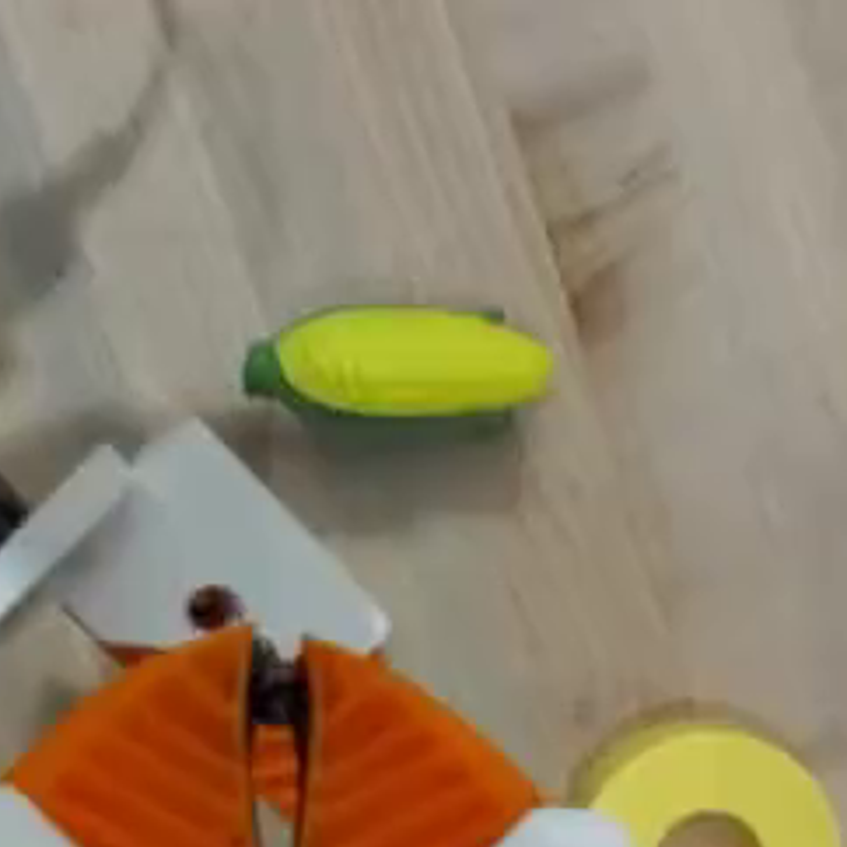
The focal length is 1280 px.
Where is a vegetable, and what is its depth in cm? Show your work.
Pixel: (400, 365)
Edges: (243, 364), (554, 364)
Apparent span = 554 − 243 = 311 px
Actual span ≈ 9.2 cm
Depth = focal length × actual span / apparent span = 1280 × 9.2 / 311 = 37.9 cm
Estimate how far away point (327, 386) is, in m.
0.366
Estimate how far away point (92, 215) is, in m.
0.386
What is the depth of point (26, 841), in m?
0.150
